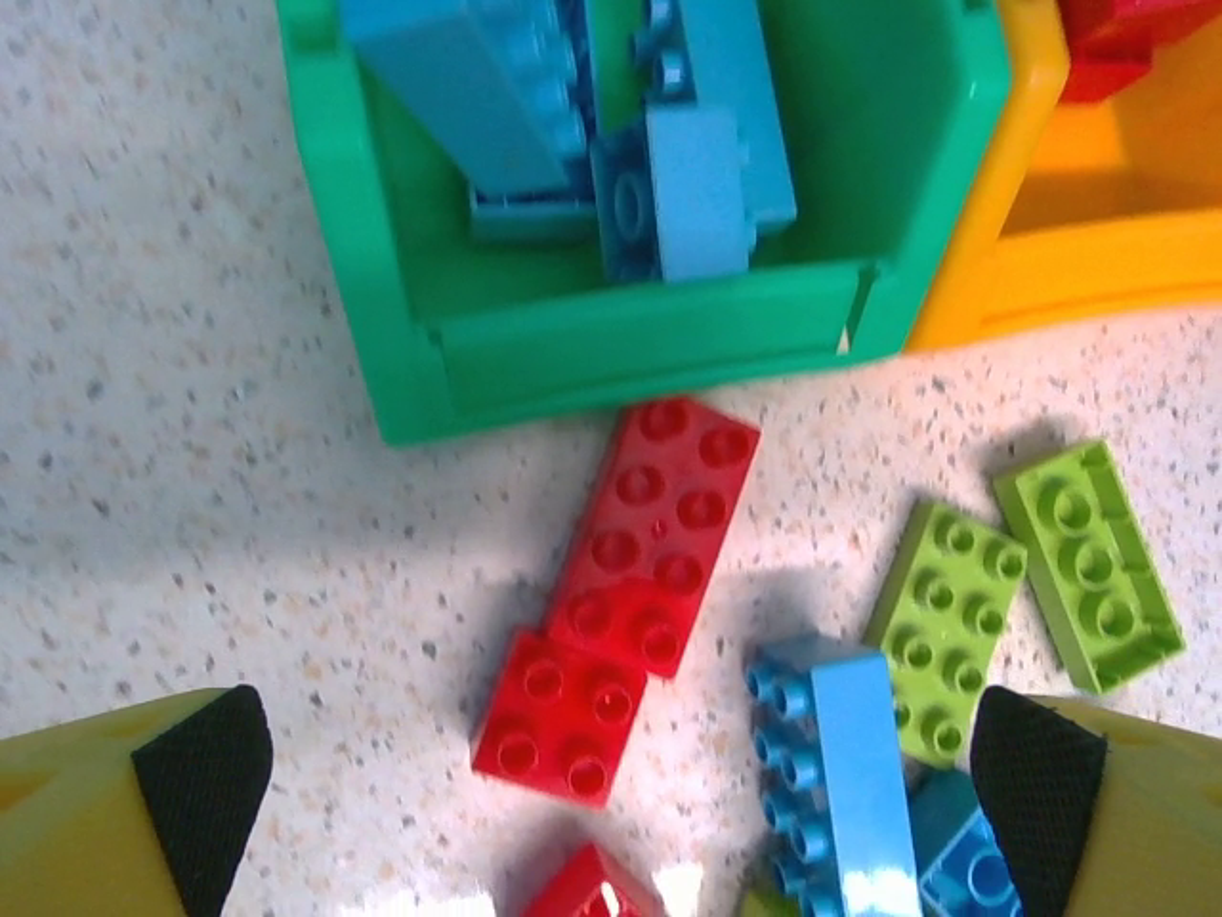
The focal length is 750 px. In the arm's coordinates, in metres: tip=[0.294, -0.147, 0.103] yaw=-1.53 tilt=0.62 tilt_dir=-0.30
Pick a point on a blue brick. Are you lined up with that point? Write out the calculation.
Blue brick: pixel (833, 801)
Where the gripper would land, going straight down: (546, 647)
Gap right in the image: about 0.061 m
Gap up in the image: about -0.034 m
Image right, in the arm's axes = (cos(yaw), sin(yaw)) = (cos(-1.53), sin(-1.53)) = (0.041, -0.999)
Image up, in the arm's axes = (-sin(yaw), cos(yaw)) = (0.999, 0.041)
Move = gap right * image right + gap up * image up = 0.061 * (0.041, -0.999) + (-0.034) * (0.999, 0.041) = (-0.031, -0.062) m
Goal = tip + move = (0.294, -0.147) + (-0.031, -0.062) = (0.263, -0.209) m
Distance to move = sqrt((-0.031)^2 + (-0.062)^2) = 0.069 m
Lined up (within 0.02 m)? 0.069 >= 0.02, so no
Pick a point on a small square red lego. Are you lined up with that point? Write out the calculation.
Small square red lego: pixel (592, 887)
Where the gripper would land, going straight down: (546, 647)
Gap right in the image: about 0.010 m
Gap up in the image: about -0.052 m
Image right, in the arm's axes = (cos(yaw), sin(yaw)) = (cos(-1.53), sin(-1.53)) = (0.041, -0.999)
Image up, in the arm's axes = (-sin(yaw), cos(yaw)) = (0.999, 0.041)
Move = gap right * image right + gap up * image up = 0.010 * (0.041, -0.999) + (-0.052) * (0.999, 0.041) = (-0.052, -0.012) m
Goal = tip + move = (0.294, -0.147) + (-0.052, -0.012) = (0.242, -0.159) m
Distance to move = sqrt((-0.052)^2 + (-0.012)^2) = 0.053 m
Lined up (within 0.02 m)? 0.053 >= 0.02, so no
